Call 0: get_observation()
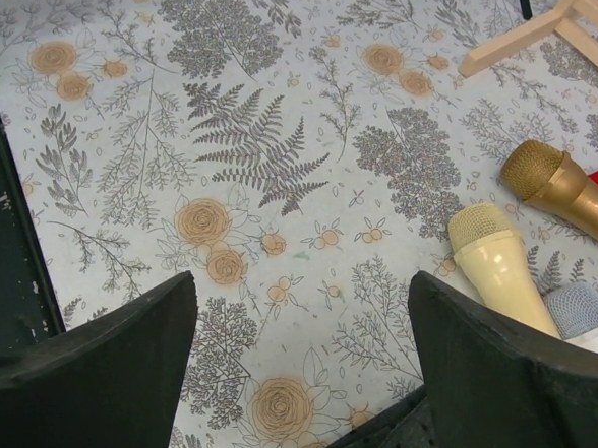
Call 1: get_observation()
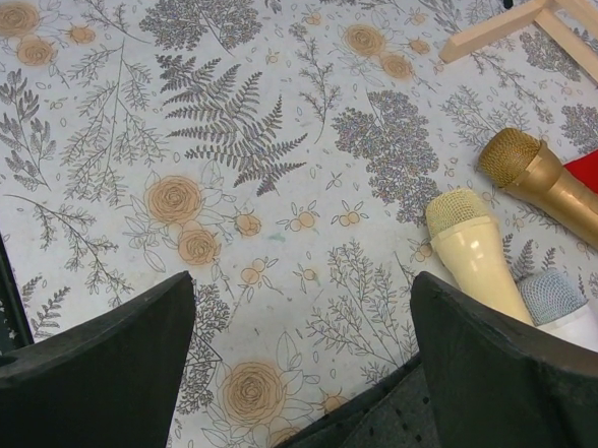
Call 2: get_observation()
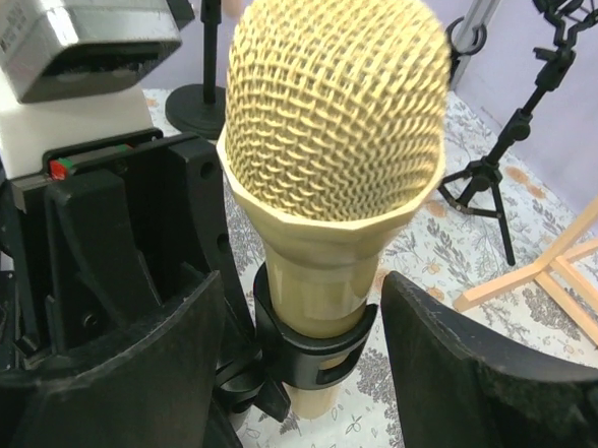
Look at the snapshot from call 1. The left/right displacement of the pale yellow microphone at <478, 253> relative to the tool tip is five inches right.
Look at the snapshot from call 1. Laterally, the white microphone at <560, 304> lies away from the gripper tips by seven inches right.
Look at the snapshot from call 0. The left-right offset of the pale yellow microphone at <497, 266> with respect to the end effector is five inches right.
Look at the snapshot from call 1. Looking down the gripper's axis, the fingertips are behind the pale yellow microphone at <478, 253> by four inches.
